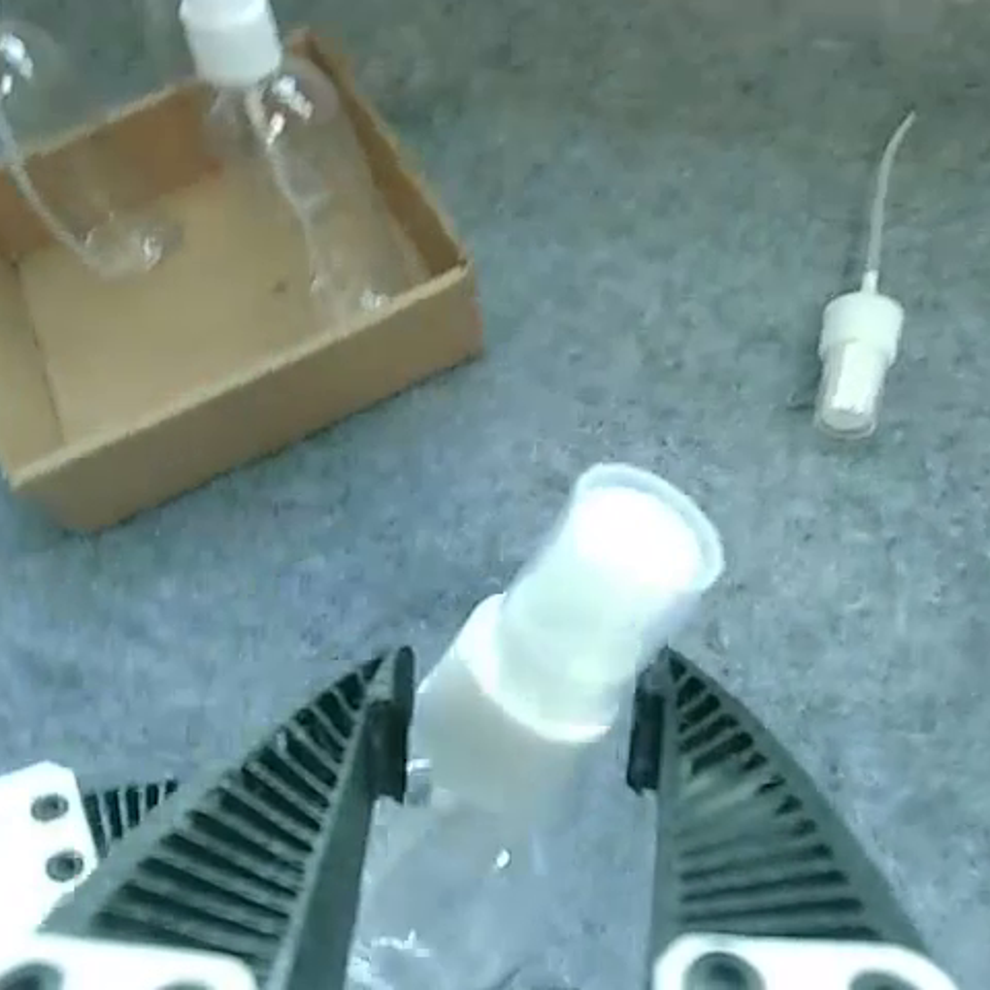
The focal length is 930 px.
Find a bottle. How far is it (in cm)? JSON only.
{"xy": [83, 194], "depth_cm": 34.2}
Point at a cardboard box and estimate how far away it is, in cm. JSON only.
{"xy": [137, 386], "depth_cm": 33.7}
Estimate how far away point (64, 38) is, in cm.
45.8
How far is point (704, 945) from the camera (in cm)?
7.5
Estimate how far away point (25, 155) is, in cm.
31.3
